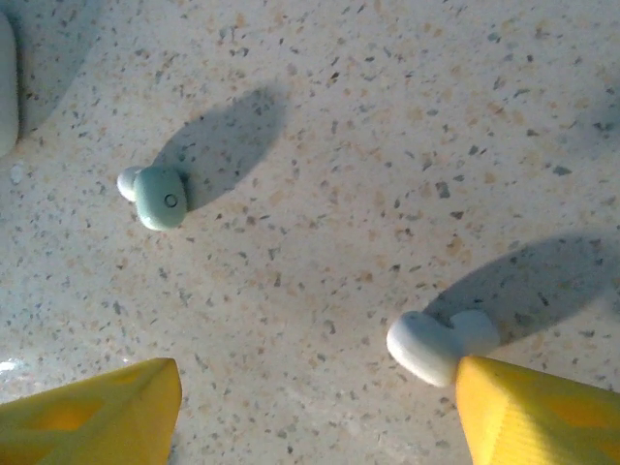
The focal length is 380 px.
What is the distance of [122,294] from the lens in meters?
0.143

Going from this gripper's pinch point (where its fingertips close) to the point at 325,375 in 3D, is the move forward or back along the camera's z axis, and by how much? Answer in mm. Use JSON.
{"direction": "forward", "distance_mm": 26}

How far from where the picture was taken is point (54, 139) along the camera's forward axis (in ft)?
0.482

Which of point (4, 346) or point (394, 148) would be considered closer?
point (394, 148)

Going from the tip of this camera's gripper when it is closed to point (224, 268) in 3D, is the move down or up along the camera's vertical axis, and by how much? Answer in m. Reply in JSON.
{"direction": "up", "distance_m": 0.024}

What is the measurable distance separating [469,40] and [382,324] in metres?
0.080

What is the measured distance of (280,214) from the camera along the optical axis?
11.9 cm

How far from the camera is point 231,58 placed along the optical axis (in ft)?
0.392

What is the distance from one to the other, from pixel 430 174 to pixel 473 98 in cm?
2.2

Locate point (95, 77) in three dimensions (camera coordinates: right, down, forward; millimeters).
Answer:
(-79, -58, 138)

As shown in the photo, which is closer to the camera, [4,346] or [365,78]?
[365,78]

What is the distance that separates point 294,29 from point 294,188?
0.154ft

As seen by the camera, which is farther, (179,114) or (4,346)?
(4,346)

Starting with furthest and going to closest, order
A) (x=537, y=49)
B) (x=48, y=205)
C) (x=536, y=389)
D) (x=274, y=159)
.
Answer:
(x=48, y=205) → (x=274, y=159) → (x=537, y=49) → (x=536, y=389)

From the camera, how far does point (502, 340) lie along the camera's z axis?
101 mm

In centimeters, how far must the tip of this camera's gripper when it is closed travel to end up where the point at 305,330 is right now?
2.7

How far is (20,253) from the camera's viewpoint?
0.159 m

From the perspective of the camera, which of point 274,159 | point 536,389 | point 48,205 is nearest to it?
point 536,389

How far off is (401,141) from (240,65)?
56 millimetres

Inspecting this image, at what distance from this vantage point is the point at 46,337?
158 mm

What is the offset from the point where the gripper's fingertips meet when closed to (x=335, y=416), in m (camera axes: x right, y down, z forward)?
(0.006, 0.022, 0.026)

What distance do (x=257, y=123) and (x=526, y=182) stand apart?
3.08 inches

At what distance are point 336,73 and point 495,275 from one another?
72mm

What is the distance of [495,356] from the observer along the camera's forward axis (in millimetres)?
102

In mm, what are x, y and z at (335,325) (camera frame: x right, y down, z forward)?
(7, 27, 116)

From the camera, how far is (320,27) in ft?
0.359

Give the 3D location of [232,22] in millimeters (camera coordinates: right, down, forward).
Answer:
(-25, -67, 118)
